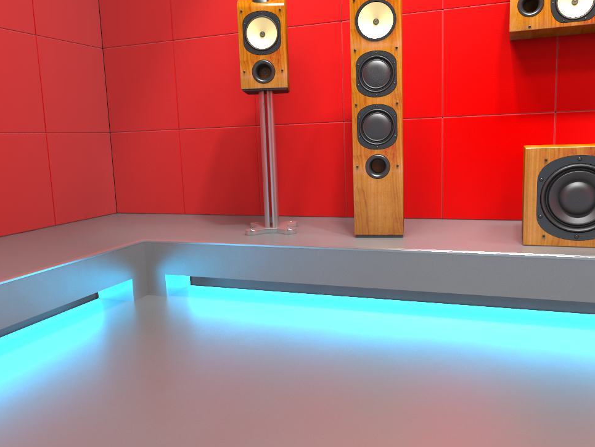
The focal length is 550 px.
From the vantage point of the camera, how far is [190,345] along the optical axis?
184cm

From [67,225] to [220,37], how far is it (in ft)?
4.35

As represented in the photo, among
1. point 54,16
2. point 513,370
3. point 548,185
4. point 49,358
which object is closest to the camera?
point 513,370

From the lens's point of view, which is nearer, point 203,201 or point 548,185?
point 548,185

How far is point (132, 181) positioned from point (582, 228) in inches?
98.4

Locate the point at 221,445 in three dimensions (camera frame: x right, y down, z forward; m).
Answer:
(-0.17, 0.50, 1.23)

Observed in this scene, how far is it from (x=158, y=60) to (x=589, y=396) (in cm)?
274

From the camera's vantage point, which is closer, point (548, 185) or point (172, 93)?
point (548, 185)

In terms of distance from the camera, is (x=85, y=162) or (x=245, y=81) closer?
(x=245, y=81)

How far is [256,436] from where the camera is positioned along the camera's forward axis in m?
1.26

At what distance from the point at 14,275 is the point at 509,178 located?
212 cm

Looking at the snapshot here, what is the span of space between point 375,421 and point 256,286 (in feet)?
4.15

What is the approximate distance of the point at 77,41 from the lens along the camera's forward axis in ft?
10.2

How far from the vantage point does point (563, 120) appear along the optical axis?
2.45 metres

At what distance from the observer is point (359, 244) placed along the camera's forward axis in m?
2.16

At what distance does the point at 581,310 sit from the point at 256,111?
1869 mm

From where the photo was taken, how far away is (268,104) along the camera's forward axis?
7.96 feet

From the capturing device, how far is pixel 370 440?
4.00 ft

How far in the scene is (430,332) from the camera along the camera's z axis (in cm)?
187

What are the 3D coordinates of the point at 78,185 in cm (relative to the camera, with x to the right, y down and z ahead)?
(-126, -22, 315)

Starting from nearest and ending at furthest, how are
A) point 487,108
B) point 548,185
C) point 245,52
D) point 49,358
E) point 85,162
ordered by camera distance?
point 49,358
point 548,185
point 245,52
point 487,108
point 85,162

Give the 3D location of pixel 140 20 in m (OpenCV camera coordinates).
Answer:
(-0.91, -1.18, 3.18)

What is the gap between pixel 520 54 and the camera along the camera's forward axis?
8.13ft
